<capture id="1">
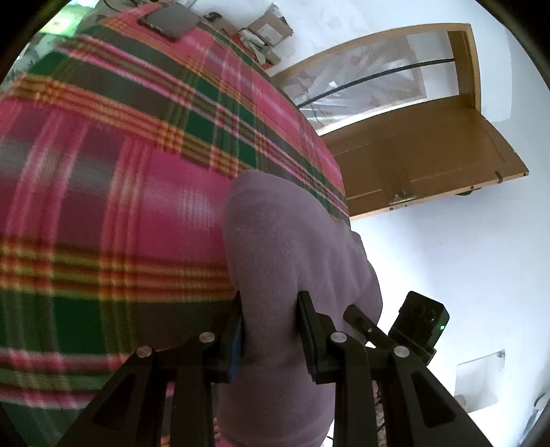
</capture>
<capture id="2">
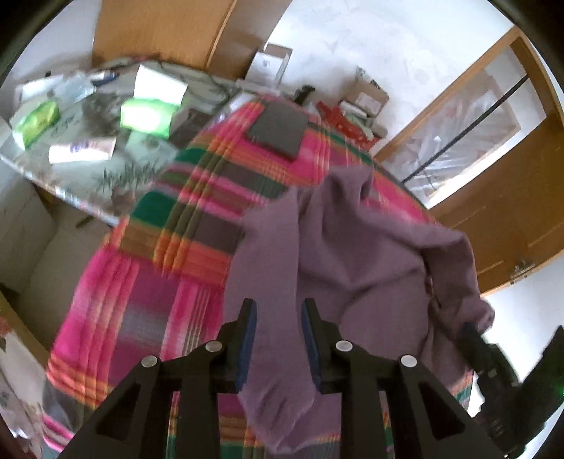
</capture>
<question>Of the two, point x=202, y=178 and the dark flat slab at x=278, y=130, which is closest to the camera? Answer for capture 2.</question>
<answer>Point x=202, y=178</answer>
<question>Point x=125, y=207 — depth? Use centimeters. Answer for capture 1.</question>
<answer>12.5 centimeters</answer>
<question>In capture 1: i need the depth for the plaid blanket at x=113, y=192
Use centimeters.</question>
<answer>11.8 centimeters</answer>
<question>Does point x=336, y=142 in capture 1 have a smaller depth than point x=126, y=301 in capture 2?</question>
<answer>No</answer>
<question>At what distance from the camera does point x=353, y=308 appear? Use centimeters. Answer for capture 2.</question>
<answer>20.6 centimeters</answer>
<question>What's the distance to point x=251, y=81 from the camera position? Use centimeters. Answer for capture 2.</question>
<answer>90.8 centimeters</answer>
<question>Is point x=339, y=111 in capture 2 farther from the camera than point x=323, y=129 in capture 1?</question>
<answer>No</answer>
